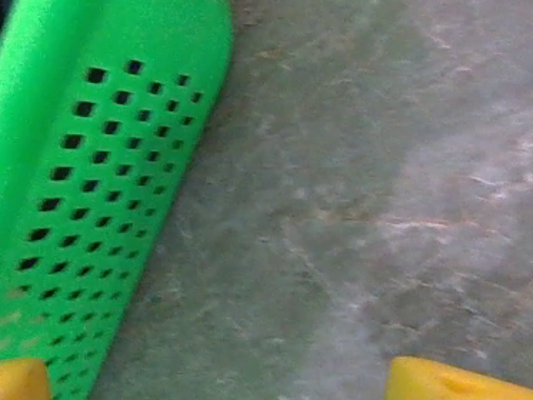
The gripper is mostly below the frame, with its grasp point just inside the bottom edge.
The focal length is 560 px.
Compared with the fingertips, the green basket seen at (105, 80) sits off to the side by 0.9 inches to the left.
Along where the gripper points, the separation between its tips and the green basket seen at (105, 80) is 1.8 inches.
